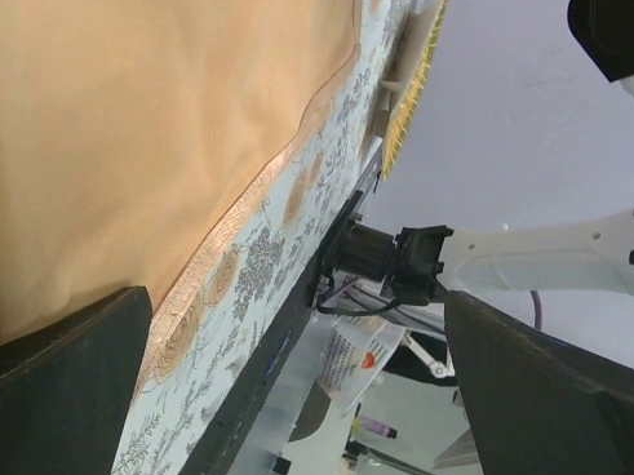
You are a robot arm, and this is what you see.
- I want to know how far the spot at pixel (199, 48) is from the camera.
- ~13.8 centimetres
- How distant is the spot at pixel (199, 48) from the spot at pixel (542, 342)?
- ~11.2 centimetres
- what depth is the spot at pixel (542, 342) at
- ~10.1 centimetres
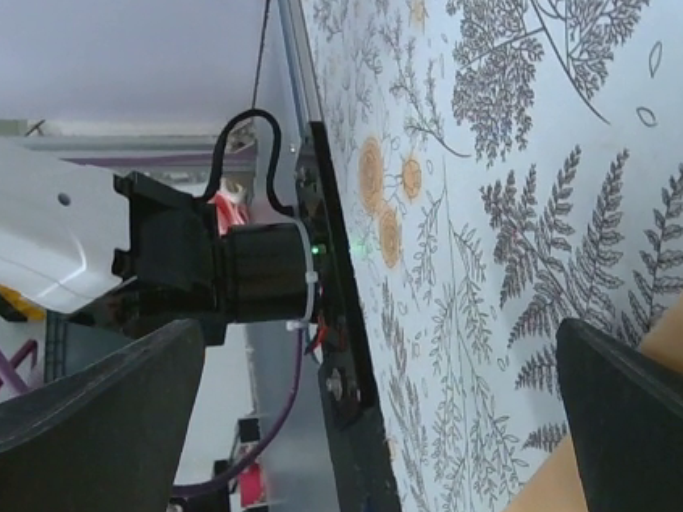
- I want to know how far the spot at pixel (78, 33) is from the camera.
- ~60.2 centimetres
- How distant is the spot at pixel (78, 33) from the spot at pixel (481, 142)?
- ~51.8 centimetres
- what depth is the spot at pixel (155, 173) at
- ~70.5 centimetres
